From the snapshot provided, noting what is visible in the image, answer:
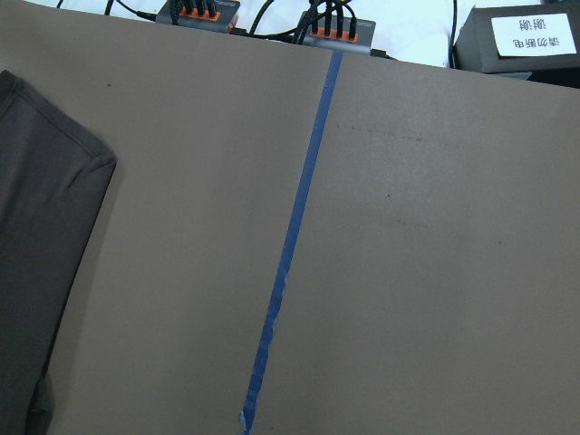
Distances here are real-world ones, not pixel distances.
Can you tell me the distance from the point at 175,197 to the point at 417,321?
23.9 cm

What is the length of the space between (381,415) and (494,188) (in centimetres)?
21.5

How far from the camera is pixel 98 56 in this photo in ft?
1.412

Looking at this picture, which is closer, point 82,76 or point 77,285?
point 77,285

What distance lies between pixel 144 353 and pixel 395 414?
0.210 meters

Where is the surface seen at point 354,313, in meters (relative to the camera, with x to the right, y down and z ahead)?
(0.053, 0.081, 0.350)

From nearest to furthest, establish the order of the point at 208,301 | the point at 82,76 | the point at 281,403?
the point at 281,403
the point at 208,301
the point at 82,76

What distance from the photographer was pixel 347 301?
353mm

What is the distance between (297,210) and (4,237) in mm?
274

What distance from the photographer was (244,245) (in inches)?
14.59

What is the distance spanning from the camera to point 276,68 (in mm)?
413

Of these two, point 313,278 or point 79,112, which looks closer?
point 313,278

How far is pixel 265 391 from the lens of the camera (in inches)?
13.33

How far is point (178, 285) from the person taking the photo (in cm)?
36.5

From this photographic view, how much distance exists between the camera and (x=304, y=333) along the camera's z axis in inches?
13.71

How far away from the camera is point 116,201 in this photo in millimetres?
390

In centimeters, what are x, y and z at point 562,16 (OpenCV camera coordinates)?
(28.9, -21.2, 44.3)

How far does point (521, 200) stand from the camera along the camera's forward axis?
0.365 m

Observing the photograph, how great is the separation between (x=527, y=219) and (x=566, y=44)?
214 mm

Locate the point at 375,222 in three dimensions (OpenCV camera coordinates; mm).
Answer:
(74, 6, 368)

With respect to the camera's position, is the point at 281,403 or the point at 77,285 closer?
the point at 281,403

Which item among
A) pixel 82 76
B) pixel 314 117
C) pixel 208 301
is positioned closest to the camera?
pixel 208 301

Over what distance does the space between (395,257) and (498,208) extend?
100 millimetres
